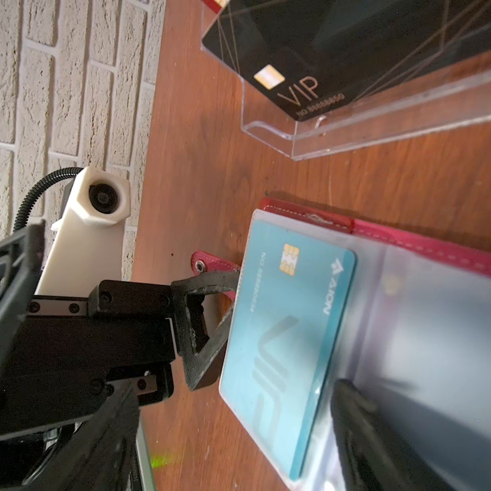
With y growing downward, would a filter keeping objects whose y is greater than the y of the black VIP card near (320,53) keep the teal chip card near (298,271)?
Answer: Yes
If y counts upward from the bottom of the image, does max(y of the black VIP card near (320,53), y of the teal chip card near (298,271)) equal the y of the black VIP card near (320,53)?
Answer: Yes
